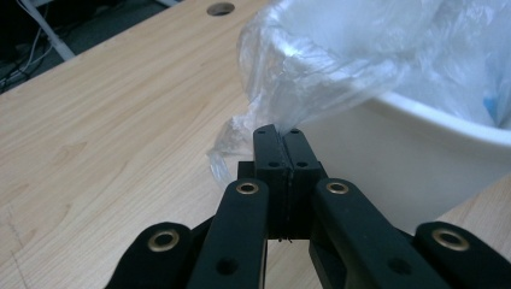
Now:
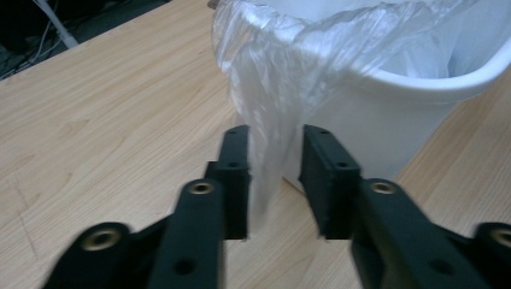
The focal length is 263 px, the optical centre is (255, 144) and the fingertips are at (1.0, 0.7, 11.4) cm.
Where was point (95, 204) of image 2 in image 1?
[98, 240]
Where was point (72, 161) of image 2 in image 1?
[71, 191]
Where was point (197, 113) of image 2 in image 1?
[203, 132]
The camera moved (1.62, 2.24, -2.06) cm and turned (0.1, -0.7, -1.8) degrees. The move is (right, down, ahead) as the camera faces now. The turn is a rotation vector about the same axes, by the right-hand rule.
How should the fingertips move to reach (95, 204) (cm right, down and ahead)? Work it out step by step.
In image 1: (98, 240)
Lens distortion: small
Without the rotation = (98, 240) rotated by (-0.1, 0.7, 1.8) degrees = (99, 235)
Disparity in y = 235 - 204 = 31 px
Pixels from centre = 235 - 144 = 91 px
Depth = (focal length * move down - pixels from centre * move ahead) / disparity = (263 * 2.24 - 91 * (-2.06)) / 31 = (589.12 - (-187.46)) / 31 = 776.58 / 31 = 25.1 cm
Right of the camera: about -15.5 cm
Down from the camera: about 5.7 cm
From the fingertips = (right, down, depth) - fingertips = (-15.5, 5.7, 25.1) - (1.0, 0.7, 11.4) = (-16.5, 5.0, 13.7) cm
Would closing now pinch that exact spot? no
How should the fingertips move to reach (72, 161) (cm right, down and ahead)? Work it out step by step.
In image 1: (71, 191)
Lens distortion: small
Without the rotation = (71, 191) rotated by (-0.1, 0.7, 1.8) degrees = (74, 185)
Disparity in y = 185 - 161 = 24 px
Pixels from centre = 185 - 144 = 41 px
Depth = (focal length * move down - pixels from centre * move ahead) / disparity = (263 * 2.24 - 41 * (-2.06)) / 24 = (589.12 - (-84.46)) / 24 = 673.58 / 24 = 28.1 cm
Right of the camera: about -19.8 cm
Down from the camera: about 1.9 cm
From the fingertips = (right, down, depth) - fingertips = (-19.8, 1.9, 28.1) - (1.0, 0.7, 11.4) = (-20.8, 1.2, 16.7) cm
Would closing now pinch that exact spot? no
